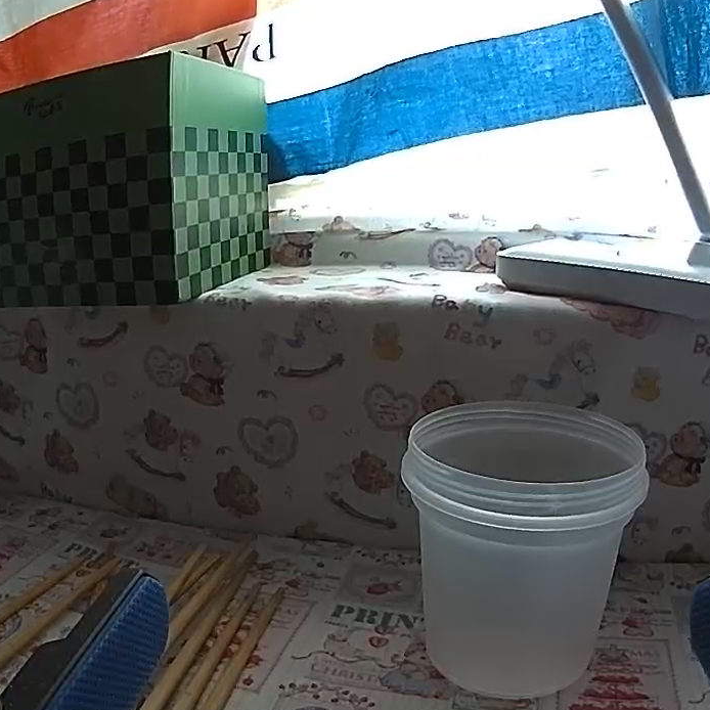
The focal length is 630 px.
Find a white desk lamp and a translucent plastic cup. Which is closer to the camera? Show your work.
White desk lamp: at (677, 276), depth ≈ 28.1 cm
Translucent plastic cup: at (524, 494), depth ≈ 20.6 cm
Comparison: 20.6 < 28.1
Answer: translucent plastic cup
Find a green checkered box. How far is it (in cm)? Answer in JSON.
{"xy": [115, 184], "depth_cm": 28.5}
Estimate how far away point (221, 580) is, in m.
0.315
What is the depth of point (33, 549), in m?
0.322
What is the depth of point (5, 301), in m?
0.319
